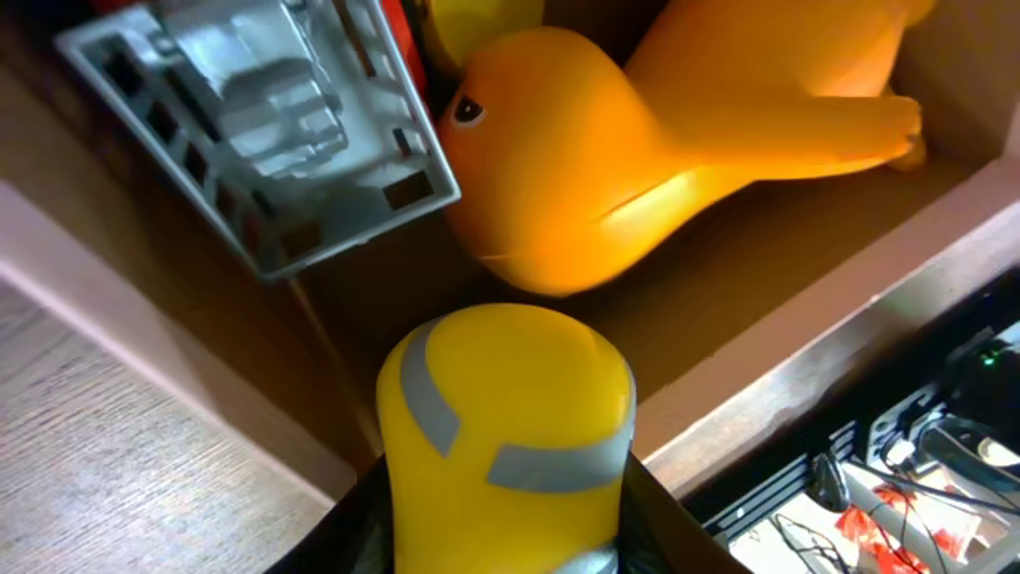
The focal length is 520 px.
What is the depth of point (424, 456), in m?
0.078
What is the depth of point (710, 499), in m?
0.370
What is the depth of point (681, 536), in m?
0.061
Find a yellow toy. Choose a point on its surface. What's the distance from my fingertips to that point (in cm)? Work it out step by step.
Where the fingertips would meet: at (507, 471), depth ~ 9.5 cm
Yellow toy: at (507, 407), depth ~ 8.0 cm
Ahead = object depth - fingertip depth = 8.0 - 9.5 = -1.5 cm
Right of the fingertips ~ 0.0 cm
Down from the fingertips ~ -1.5 cm
Total distance = sqrt(ahead**2 + right**2 + down**2) = sqrt((-1.5)**2 + 0.0**2 + (-1.5)**2) = 2.1 cm
